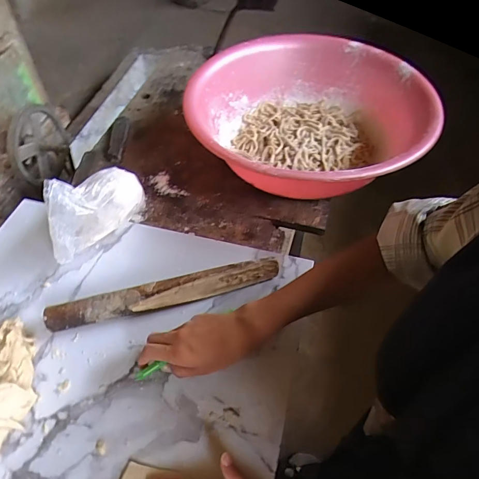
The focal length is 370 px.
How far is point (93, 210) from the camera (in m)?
0.513
